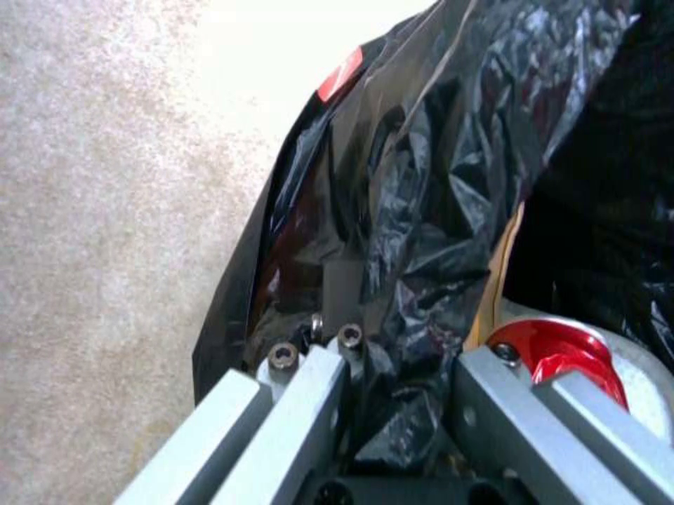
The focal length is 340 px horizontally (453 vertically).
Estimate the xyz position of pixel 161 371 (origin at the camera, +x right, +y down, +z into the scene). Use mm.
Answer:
(-176, 90, 343)

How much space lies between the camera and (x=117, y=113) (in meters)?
0.380

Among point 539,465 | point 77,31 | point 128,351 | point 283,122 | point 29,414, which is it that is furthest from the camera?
point 283,122

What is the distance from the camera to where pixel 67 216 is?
12.95 inches

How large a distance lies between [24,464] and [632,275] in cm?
43.8

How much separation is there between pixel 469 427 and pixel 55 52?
18.54 inches

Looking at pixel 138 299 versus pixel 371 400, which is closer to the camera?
pixel 371 400

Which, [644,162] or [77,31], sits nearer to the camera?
[644,162]

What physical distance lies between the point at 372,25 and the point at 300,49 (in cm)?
20.4

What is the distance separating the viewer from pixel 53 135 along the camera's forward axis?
338 mm

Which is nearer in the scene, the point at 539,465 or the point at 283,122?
the point at 539,465

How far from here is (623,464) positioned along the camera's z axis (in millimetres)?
64

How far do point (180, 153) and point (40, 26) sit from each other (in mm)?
163

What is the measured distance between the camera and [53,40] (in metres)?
0.362

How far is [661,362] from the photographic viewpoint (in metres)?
0.179

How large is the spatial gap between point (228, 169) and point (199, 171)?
3.7cm

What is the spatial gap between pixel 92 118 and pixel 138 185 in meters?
0.070

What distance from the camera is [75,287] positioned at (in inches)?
12.60

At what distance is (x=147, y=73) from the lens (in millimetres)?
412

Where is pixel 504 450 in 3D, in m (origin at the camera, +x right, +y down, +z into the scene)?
(0.037, 0.033, 0.075)

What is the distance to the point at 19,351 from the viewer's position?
0.289 meters

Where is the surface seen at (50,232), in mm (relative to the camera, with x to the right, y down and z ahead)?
(-268, -14, 318)

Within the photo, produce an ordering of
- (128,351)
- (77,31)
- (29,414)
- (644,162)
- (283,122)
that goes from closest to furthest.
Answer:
(644,162) → (29,414) → (128,351) → (77,31) → (283,122)
